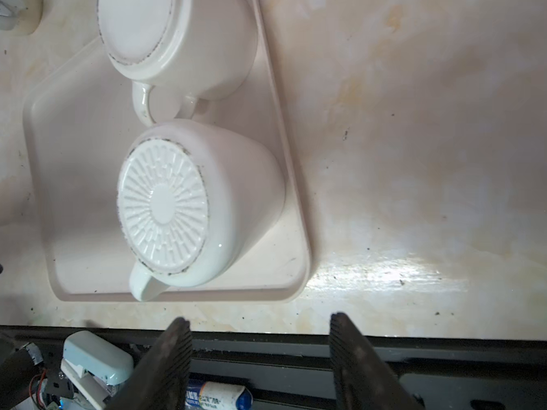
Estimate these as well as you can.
Left or right: which direction should I push the tray @ (81, 123) to widen its gap from the photo's centre line?
left
If every pixel's x were replaced by width minus x, which side would the tray @ (81, 123) land on, right or left?
right
